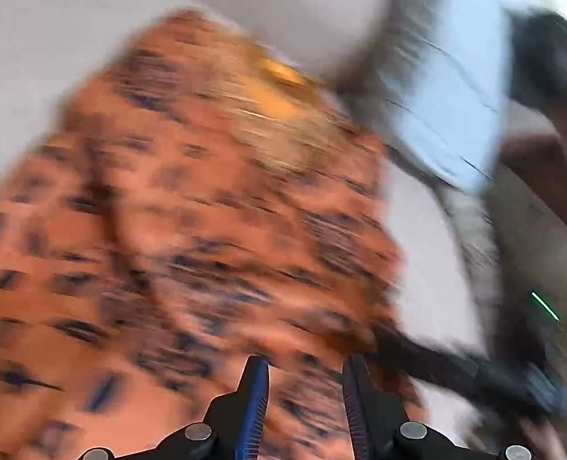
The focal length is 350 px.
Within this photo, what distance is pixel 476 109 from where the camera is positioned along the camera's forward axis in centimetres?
57.1

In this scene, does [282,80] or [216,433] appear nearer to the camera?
[216,433]

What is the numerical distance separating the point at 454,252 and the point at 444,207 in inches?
4.23

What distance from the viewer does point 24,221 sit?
17.5 centimetres

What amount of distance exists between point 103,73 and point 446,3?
56.7 cm

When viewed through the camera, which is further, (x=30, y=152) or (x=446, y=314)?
(x=446, y=314)

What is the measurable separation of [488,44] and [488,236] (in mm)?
451

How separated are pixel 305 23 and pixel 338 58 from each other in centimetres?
8.7

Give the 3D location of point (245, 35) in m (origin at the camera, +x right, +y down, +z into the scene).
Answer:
(-0.063, -0.308, 0.487)

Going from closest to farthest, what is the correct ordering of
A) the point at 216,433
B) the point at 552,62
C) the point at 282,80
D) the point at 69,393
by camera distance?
the point at 216,433, the point at 69,393, the point at 282,80, the point at 552,62

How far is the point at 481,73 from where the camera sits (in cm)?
55.4

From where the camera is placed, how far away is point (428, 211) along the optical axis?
0.678 meters

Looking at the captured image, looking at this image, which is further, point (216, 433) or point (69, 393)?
point (69, 393)

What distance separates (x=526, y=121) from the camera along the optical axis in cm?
72.0

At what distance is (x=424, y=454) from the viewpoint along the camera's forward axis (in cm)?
6.3

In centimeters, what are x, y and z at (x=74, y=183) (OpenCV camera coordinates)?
(-14.2, -3.6, 20.7)

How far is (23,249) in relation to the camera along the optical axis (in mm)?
170

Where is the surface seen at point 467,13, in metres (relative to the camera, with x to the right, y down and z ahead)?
(0.325, -0.417, 0.488)

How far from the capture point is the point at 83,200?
20.9cm

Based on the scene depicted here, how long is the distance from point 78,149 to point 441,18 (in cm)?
59.2

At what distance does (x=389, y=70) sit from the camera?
558 millimetres

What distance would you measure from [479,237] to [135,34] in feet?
2.499

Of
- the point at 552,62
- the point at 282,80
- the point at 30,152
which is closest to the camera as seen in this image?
the point at 30,152
